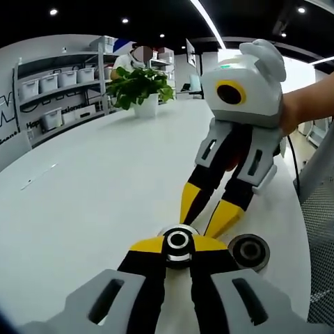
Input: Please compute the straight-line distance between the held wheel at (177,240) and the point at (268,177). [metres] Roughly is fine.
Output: Around 0.10 m, point to point.
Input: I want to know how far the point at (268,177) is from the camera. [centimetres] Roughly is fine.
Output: The camera is 11 cm from the point at (268,177).
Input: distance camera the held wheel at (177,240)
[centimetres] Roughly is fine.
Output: The camera is 12 cm from the held wheel at (177,240).
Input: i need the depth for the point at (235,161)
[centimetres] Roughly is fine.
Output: It's 17 cm away.
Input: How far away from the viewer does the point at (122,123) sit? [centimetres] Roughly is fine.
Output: The depth is 71 cm.
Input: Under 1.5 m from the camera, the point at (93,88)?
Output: No
